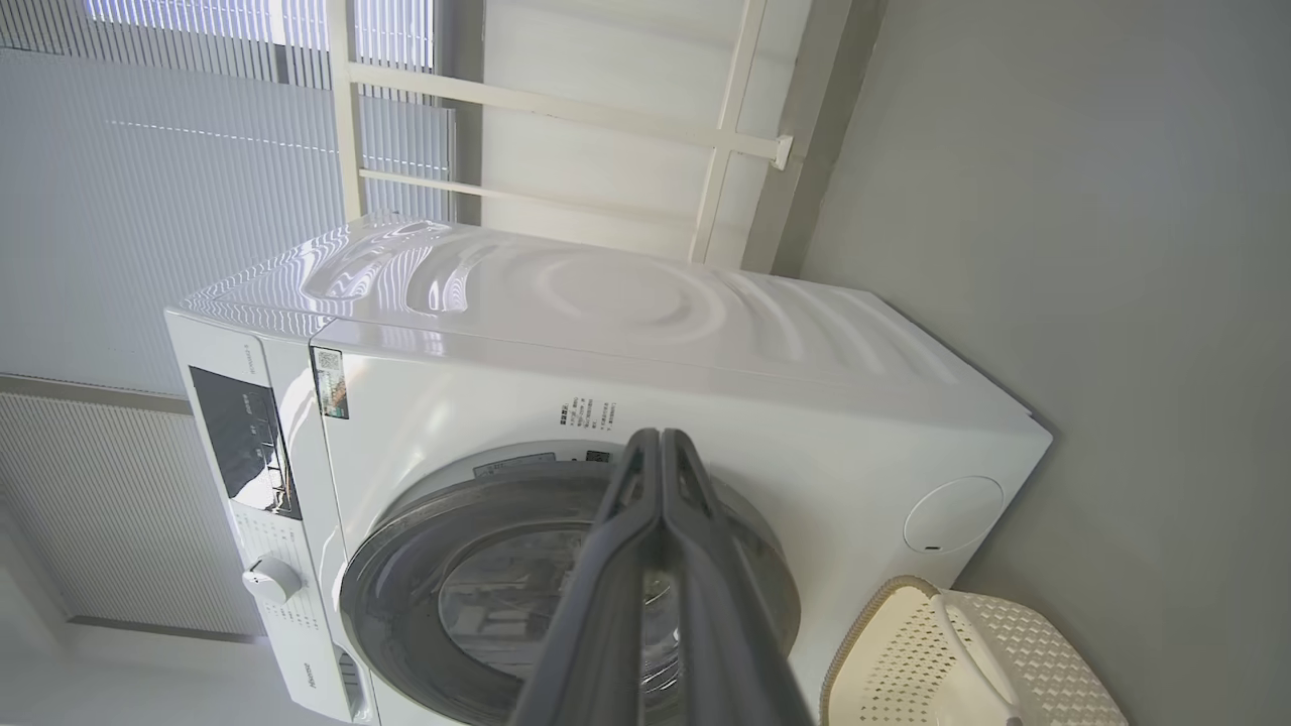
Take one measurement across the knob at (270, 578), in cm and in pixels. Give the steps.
Real span: about 5.3 cm
Edges: (253, 561), (290, 598)
Apparent span = sqrt((290 - 253)^2 + (598 - 561)^2) = 52 px
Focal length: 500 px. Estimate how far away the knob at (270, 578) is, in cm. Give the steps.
Distance = focal length * real span / apparent span = 500 * 5.3 / 52 = 51.0 cm
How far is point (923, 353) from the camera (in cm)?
61.1
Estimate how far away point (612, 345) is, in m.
0.479
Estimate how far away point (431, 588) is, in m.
0.487
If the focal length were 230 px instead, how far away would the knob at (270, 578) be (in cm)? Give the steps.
Distance = focal length * real span / apparent span = 230 * 5.3 / 52 = 23.4 cm
